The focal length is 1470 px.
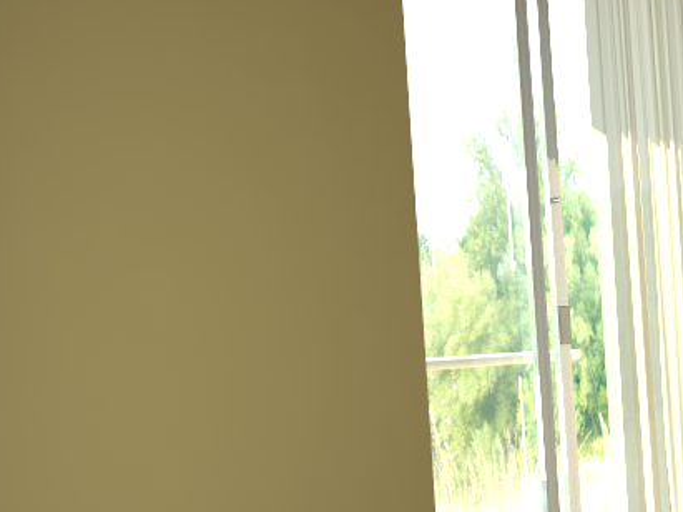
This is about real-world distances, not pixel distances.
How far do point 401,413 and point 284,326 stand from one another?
446mm

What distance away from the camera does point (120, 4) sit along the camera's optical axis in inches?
114

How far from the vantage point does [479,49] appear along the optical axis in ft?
13.8

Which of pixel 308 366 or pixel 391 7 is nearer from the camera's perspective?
pixel 308 366

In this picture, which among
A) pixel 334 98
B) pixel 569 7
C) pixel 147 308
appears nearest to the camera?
pixel 147 308

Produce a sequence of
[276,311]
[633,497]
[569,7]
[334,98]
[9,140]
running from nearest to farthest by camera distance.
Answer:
[9,140] → [276,311] → [334,98] → [633,497] → [569,7]

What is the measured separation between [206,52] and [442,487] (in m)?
1.40

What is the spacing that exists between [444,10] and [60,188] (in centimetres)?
165

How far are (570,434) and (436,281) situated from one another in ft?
2.72

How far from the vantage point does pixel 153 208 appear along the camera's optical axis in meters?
2.91

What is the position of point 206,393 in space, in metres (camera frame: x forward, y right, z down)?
(2.97, -0.27, 0.27)

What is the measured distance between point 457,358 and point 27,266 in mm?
1585

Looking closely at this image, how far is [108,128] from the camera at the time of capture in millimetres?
2842

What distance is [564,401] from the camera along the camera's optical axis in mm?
4419

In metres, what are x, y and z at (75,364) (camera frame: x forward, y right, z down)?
(2.72, -0.48, 0.20)

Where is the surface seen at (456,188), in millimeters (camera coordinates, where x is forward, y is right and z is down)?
(4035, 315, -184)

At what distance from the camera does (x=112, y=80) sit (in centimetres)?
286

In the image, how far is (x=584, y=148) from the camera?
7.60 meters

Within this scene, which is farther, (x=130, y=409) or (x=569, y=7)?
(x=569, y=7)

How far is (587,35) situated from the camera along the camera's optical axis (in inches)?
168

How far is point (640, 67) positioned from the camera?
14.8ft

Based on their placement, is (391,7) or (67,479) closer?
(67,479)

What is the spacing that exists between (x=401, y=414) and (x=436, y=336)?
48 centimetres
